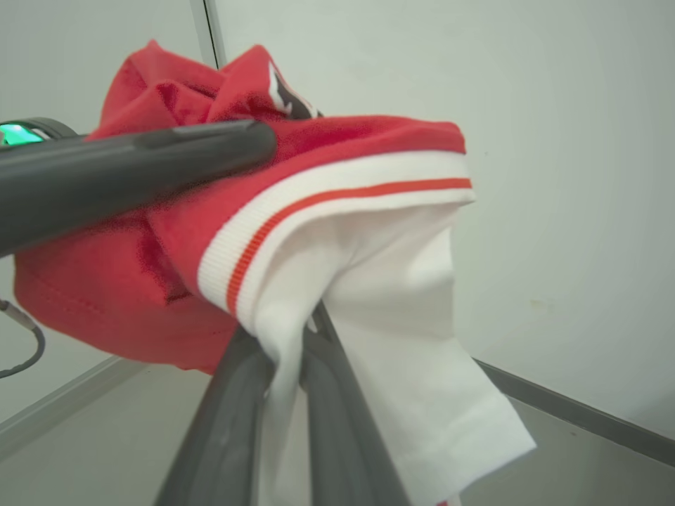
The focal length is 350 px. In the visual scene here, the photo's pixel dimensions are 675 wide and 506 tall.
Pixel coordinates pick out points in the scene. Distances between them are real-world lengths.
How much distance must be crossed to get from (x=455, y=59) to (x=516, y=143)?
0.14m

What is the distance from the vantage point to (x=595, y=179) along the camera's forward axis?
1.437 ft

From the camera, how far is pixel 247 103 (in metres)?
0.09

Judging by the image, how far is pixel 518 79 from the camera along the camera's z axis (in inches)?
17.51

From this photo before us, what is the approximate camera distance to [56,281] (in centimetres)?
8.6

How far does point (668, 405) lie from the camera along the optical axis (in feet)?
1.59

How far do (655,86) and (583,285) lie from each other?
243 mm

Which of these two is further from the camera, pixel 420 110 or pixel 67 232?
pixel 420 110

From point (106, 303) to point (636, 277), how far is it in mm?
565

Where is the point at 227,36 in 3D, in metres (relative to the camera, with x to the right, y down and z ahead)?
(-0.224, -0.438, 0.696)

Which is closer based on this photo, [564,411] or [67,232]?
[67,232]

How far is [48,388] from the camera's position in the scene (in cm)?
63.5

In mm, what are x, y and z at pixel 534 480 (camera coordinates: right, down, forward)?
(304, 351, 526)

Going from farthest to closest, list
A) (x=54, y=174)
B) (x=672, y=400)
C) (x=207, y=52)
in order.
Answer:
1. (x=207, y=52)
2. (x=672, y=400)
3. (x=54, y=174)

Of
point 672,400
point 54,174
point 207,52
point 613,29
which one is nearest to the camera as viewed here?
point 54,174

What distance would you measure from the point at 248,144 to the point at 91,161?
3.7 cm

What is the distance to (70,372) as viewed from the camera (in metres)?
0.66

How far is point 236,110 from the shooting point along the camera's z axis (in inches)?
3.66

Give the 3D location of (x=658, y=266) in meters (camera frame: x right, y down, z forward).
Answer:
(0.378, 0.017, 0.432)

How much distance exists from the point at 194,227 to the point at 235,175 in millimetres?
19

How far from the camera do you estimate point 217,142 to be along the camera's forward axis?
0.09 metres

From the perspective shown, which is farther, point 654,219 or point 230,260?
point 654,219

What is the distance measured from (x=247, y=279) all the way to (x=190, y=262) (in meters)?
0.01
